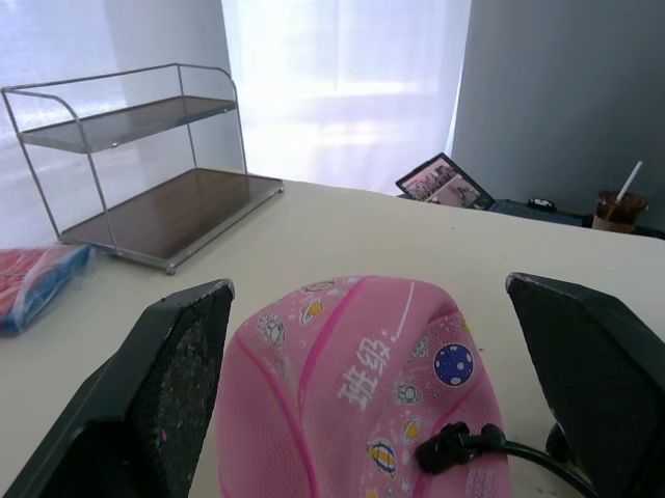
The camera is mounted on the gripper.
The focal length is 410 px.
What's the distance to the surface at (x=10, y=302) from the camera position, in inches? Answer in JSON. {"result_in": 16.1}
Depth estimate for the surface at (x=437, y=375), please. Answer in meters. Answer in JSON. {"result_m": 0.246}
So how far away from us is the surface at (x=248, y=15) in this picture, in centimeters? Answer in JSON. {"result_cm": 89.0}
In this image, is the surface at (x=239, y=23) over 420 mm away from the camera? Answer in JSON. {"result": true}
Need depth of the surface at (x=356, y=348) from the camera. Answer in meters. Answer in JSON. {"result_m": 0.179}
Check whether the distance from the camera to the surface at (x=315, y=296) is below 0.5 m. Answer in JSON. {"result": true}
